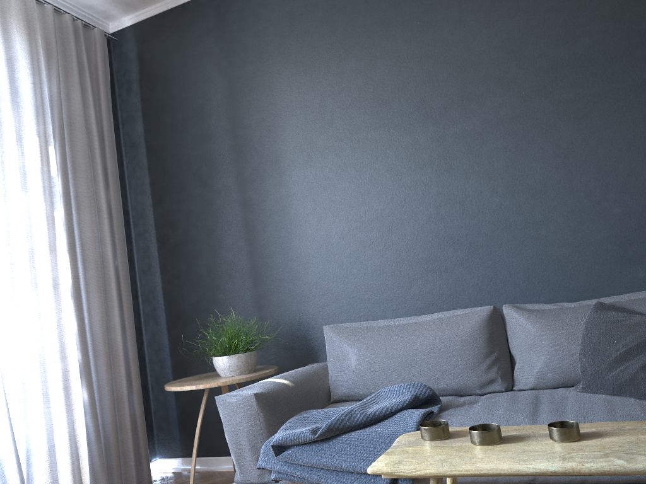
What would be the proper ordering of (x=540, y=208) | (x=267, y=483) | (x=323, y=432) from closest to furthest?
1. (x=323, y=432)
2. (x=267, y=483)
3. (x=540, y=208)

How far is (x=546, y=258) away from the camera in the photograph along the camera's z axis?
270 centimetres

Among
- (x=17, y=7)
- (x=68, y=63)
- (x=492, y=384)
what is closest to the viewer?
(x=492, y=384)

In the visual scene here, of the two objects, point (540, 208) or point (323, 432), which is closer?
point (323, 432)

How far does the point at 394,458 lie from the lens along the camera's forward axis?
125cm

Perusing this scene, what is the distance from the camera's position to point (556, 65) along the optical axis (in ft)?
8.89

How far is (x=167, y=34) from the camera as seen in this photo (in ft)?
12.0

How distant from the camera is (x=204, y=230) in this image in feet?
11.4

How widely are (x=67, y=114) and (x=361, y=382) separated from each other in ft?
7.21

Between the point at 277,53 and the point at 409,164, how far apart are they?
1076mm

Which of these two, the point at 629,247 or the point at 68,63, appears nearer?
the point at 629,247

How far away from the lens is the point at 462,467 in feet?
3.73

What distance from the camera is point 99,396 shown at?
9.93 ft

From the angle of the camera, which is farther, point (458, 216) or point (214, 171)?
point (214, 171)

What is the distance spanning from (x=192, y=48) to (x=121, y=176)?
3.14 ft

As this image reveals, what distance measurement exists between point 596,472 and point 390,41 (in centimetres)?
254

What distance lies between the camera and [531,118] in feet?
9.01

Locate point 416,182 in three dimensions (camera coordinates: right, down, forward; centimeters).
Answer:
(50, -36, 296)

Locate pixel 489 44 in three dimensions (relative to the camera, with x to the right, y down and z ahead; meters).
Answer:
(0.85, -1.05, 2.84)

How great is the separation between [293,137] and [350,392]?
4.93 feet

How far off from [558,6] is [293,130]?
1505 mm

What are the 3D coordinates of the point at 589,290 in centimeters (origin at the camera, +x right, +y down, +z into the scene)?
(125, 18, 262)

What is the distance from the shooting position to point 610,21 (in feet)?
8.60
